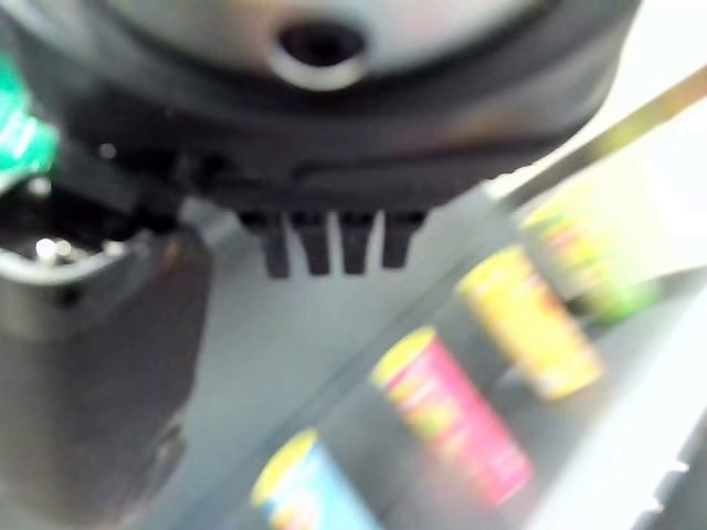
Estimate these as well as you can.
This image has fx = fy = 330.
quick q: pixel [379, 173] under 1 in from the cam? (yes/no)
no

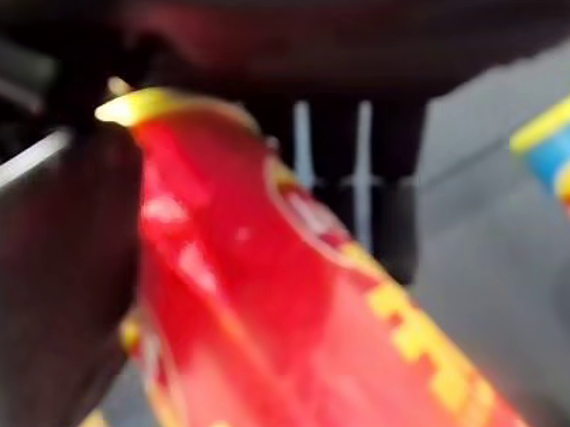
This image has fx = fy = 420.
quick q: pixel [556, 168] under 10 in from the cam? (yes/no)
yes

